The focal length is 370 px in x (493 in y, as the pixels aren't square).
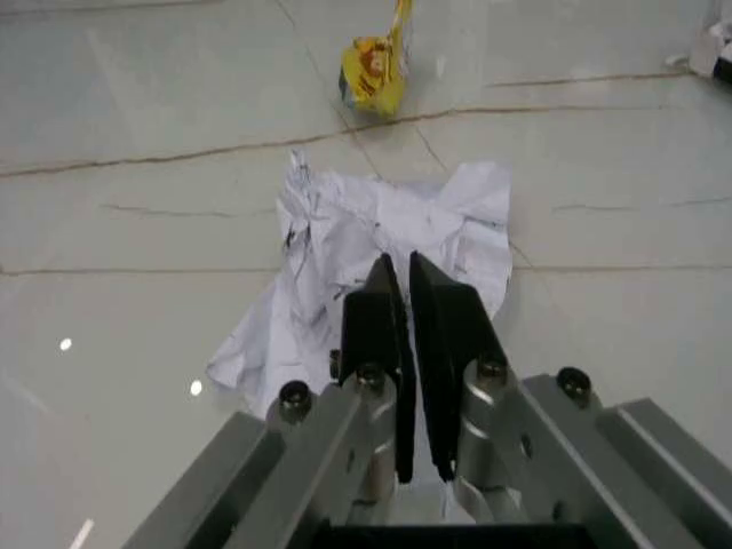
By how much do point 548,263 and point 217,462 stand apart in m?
0.179

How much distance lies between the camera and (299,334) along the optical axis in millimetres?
168

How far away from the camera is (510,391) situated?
0.081 m

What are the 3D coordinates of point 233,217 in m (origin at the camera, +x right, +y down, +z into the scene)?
(-0.086, -0.030, 0.252)

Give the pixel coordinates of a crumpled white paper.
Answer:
(332, 219)

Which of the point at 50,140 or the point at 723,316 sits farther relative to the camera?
the point at 50,140

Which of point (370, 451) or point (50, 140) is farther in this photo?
point (50, 140)

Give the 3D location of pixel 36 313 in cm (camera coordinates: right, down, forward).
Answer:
(-20.4, 1.8, 23.2)

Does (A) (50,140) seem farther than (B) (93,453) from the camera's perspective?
Yes

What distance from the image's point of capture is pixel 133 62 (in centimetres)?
42.6

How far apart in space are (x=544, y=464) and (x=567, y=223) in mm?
166

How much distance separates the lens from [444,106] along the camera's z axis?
0.283m

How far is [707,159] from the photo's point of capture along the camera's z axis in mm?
214

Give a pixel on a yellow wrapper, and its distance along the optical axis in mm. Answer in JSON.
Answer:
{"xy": [372, 74], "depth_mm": 288}

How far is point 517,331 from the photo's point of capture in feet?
0.577

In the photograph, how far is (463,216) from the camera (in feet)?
0.578

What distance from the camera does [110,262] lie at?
0.247m

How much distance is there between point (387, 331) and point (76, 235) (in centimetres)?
27.6
